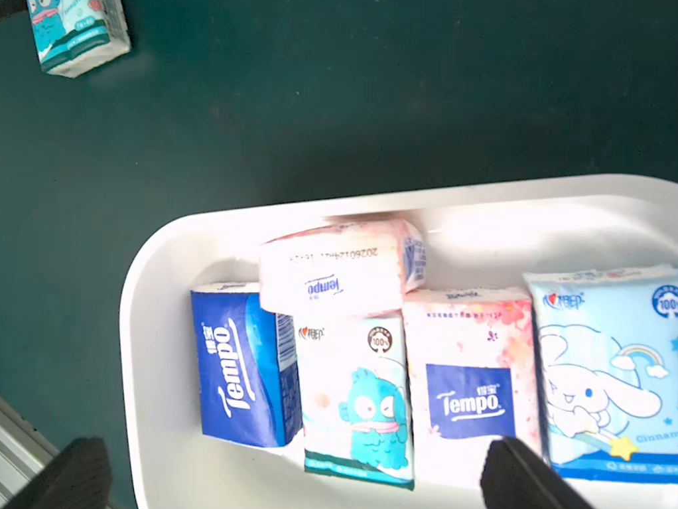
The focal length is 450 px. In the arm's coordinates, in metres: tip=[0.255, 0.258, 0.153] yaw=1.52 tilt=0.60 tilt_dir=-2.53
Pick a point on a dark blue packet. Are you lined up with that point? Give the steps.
Dark blue packet: at (242, 371)
Where the gripper would land if it went straight down: (387, 344)
Offset right in the image ~ -0.071 m
Offset up in the image ~ -0.021 m
Image right, in the arm's axes = (cos(yaw), sin(yaw)) = (cos(1.52), sin(1.52)) = (0.051, 0.999)
Image up, in the arm's axes = (-sin(yaw), cos(yaw)) = (-0.999, 0.051)
Move = offset right * image right + offset up * image up = -0.071 * (0.051, 0.999) + (-0.021) * (-0.999, 0.051) = (0.017, -0.072) m
New position = tip + move = (0.255, 0.258) + (0.017, -0.072) = (0.272, 0.186) m
Distance to move = sqrt(0.017**2 + (-0.072)**2) = 0.074 m
Lined up (within 0.02 m)? 0.074 >= 0.02, so no
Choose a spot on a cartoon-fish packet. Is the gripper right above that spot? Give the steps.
Cartoon-fish packet: at (360, 399)
Where the gripper would land if it went straight down: (387, 344)
Offset right in the image ~ -0.012 m
Offset up in the image ~ -0.025 m
Image right, in the arm's axes = (cos(yaw), sin(yaw)) = (cos(1.52), sin(1.52)) = (0.051, 0.999)
Image up, in the arm's axes = (-sin(yaw), cos(yaw)) = (-0.999, 0.051)
Move = offset right * image right + offset up * image up = -0.012 * (0.051, 0.999) + (-0.025) * (-0.999, 0.051) = (0.024, -0.013) m
New position = tip + move = (0.255, 0.258) + (0.024, -0.013) = (0.279, 0.245) m
Distance to move = sqrt(0.024**2 + (-0.013)**2) = 0.027 m
Lined up (within 0.02 m)? 0.027 >= 0.02, so no
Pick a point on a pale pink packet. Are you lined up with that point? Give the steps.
Pale pink packet: at (339, 266)
Where the gripper would land if it went straight down: (387, 344)
Offset right in the image ~ -0.011 m
Offset up in the image ~ 0.034 m
Image right, in the arm's axes = (cos(yaw), sin(yaw)) = (cos(1.52), sin(1.52)) = (0.051, 0.999)
Image up, in the arm's axes = (-sin(yaw), cos(yaw)) = (-0.999, 0.051)
Move = offset right * image right + offset up * image up = -0.011 * (0.051, 0.999) + 0.034 * (-0.999, 0.051) = (-0.035, -0.009) m
New position = tip + move = (0.255, 0.258) + (-0.035, -0.009) = (0.220, 0.249) m
Distance to move = sqrt((-0.035)**2 + (-0.009)**2) = 0.036 m
Lined up (within 0.02 m)? 0.036 >= 0.02, so no
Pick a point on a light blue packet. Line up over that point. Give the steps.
Light blue packet: at (621, 371)
Where the gripper would land if it went straight down: (387, 344)
Offset right in the image ~ 0.085 m
Offset up in the image ~ -0.001 m
Image right, in the arm's axes = (cos(yaw), sin(yaw)) = (cos(1.52), sin(1.52)) = (0.051, 0.999)
Image up, in the arm's axes = (-sin(yaw), cos(yaw)) = (-0.999, 0.051)
Move = offset right * image right + offset up * image up = 0.085 * (0.051, 0.999) + (-0.001) * (-0.999, 0.051) = (0.005, 0.085) m
New position = tip + move = (0.255, 0.258) + (0.005, 0.085) = (0.260, 0.343) m
Distance to move = sqrt(0.005**2 + 0.085**2) = 0.085 m
Lined up before moving (within 0.02 m)? 0.085 >= 0.02, so no
